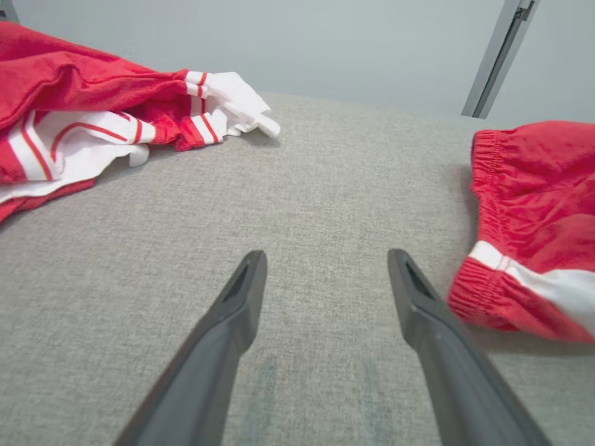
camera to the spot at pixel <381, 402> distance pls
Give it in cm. About 13.0 cm.
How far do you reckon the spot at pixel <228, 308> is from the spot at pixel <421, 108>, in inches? About 28.7 in.
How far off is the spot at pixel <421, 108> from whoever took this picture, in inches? About 26.8 in.
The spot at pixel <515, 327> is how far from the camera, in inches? About 5.2 in.
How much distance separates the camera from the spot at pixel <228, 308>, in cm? About 8.0 cm.
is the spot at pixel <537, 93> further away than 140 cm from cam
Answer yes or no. No.
